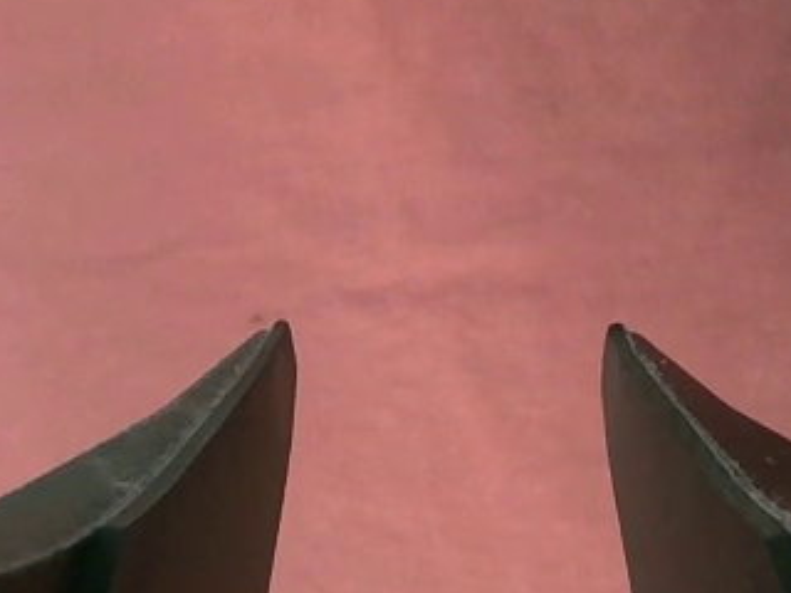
What's the left-right separation from the fingertips to the pink cloth near (651,40)? Tell me briefly. Answer: Estimate: 0.050 metres right.
Quick check: fingertips to the pink cloth near (651,40), along the approach axis, how far? Tell me briefly. Answer: Roughly 0.106 metres ahead of the tips.
